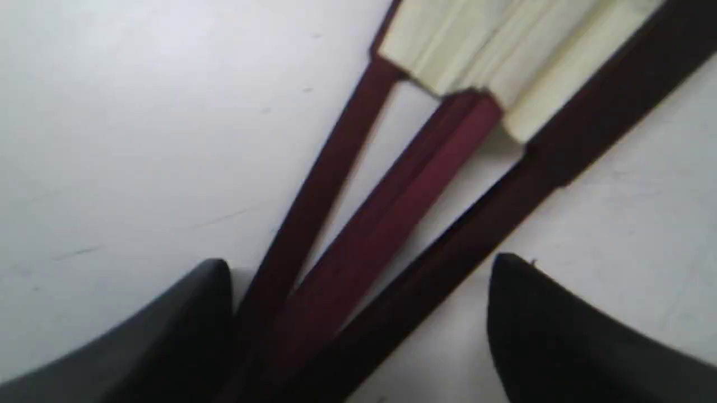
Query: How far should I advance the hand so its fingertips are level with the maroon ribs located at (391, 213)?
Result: 16 mm
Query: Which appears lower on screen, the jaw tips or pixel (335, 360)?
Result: pixel (335, 360)
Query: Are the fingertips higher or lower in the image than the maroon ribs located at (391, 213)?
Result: lower
